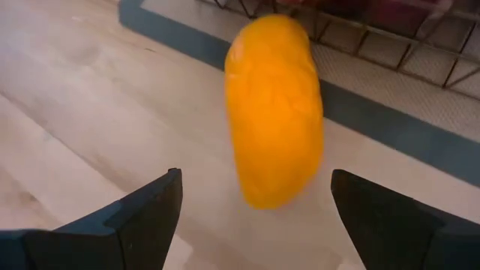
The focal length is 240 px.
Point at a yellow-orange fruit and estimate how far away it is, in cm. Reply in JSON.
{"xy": [272, 86], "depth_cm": 12.6}
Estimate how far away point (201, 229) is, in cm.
16.5
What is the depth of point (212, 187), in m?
0.171
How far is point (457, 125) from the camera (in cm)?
14.9
